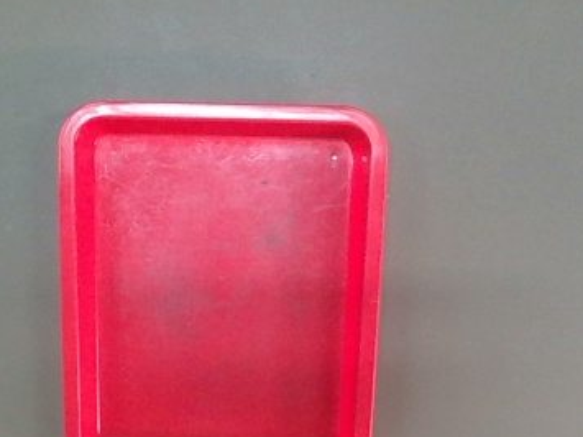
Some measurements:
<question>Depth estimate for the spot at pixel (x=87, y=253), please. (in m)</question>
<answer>Close to 0.528 metres.</answer>
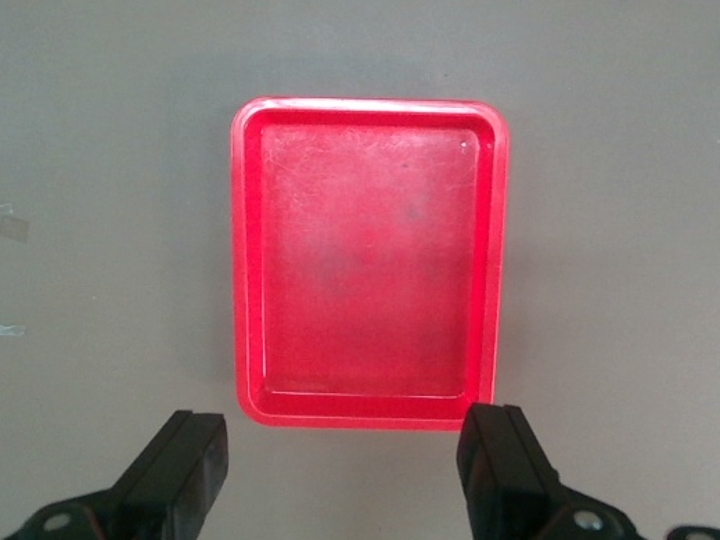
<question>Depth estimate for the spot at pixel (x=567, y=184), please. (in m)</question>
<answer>Close to 0.529 metres.</answer>
